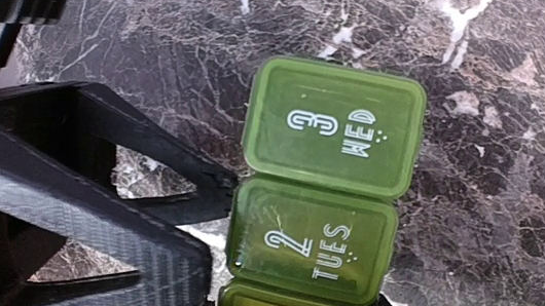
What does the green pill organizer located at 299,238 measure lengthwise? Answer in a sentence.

A ruler laid along the green pill organizer located at 299,238 would read about 4.0 centimetres.

